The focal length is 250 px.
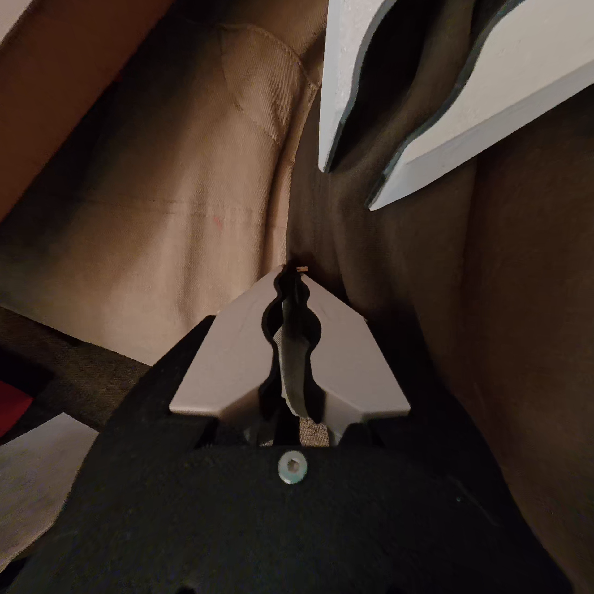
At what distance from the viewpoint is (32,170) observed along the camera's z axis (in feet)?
0.29

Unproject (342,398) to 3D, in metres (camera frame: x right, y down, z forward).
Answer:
(0.012, 0.027, 0.067)

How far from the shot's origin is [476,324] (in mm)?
90

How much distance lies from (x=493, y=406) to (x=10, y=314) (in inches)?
44.11

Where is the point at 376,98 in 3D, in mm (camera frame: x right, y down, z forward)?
(26, -66, 82)

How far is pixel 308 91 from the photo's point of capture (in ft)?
0.45

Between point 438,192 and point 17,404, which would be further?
point 17,404

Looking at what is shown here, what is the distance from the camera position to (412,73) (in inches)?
3.14

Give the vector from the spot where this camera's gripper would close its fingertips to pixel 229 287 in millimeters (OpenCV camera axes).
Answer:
(-43, 8, 5)

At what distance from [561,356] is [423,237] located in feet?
0.19

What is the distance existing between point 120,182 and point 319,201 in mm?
109

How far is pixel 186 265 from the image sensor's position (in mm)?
148

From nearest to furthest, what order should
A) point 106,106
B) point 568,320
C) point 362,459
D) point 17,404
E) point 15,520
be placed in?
point 362,459
point 568,320
point 106,106
point 15,520
point 17,404

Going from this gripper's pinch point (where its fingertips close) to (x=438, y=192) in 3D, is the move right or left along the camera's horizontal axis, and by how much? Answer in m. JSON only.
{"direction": "right", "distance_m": 0.046}

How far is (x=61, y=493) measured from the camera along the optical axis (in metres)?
0.50

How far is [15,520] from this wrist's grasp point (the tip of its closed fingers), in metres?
0.73

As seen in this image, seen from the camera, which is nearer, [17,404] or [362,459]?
[362,459]

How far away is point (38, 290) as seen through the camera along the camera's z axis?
6.22 inches

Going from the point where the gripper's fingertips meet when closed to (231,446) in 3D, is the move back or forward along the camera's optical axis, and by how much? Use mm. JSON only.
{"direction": "back", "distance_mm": 97}

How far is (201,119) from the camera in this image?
12.7 centimetres

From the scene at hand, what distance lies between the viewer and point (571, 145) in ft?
0.24

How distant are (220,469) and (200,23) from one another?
0.18m

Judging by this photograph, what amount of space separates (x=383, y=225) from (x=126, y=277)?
0.15 metres

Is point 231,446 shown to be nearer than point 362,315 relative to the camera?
Yes

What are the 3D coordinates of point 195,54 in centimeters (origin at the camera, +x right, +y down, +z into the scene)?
(-4.9, -11.6, 12.0)

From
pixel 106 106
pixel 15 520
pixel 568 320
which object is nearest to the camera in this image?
pixel 568 320

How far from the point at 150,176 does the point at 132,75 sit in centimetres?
4.5
